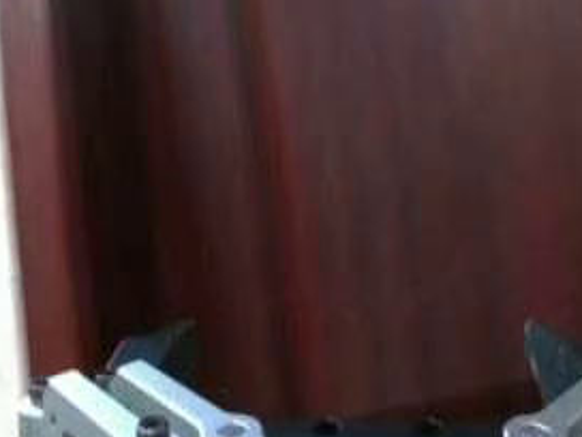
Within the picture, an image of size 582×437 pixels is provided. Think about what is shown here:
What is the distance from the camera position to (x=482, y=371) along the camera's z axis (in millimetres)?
563

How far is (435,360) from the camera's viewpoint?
23.03 inches

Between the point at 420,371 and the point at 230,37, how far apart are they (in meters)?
0.307

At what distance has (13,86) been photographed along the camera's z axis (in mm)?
496

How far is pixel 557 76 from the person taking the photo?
0.529 metres

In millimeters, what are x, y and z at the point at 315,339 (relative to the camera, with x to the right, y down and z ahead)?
(22, 81, 649)

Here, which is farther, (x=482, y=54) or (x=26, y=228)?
(x=482, y=54)

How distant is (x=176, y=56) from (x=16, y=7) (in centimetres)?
25.3

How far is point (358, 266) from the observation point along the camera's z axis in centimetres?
62.6

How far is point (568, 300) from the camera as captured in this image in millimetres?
525

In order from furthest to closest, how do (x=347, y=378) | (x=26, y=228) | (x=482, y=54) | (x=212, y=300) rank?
(x=212, y=300) → (x=347, y=378) → (x=482, y=54) → (x=26, y=228)

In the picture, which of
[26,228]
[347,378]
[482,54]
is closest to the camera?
[26,228]

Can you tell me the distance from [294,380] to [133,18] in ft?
1.068

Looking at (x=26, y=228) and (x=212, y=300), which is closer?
(x=26, y=228)

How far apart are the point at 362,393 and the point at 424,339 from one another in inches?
2.74

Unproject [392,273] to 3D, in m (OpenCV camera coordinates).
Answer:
(0.088, 0.034, 0.608)

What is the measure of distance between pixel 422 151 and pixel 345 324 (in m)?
0.136

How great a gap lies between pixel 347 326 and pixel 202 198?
19.0 cm

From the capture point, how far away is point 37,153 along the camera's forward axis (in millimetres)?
503

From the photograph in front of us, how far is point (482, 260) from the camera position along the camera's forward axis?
563mm

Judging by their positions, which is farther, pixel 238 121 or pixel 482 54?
pixel 238 121

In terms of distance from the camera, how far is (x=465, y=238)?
0.571 m

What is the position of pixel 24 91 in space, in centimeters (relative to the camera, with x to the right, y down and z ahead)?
(-19.0, -6.9, 49.8)
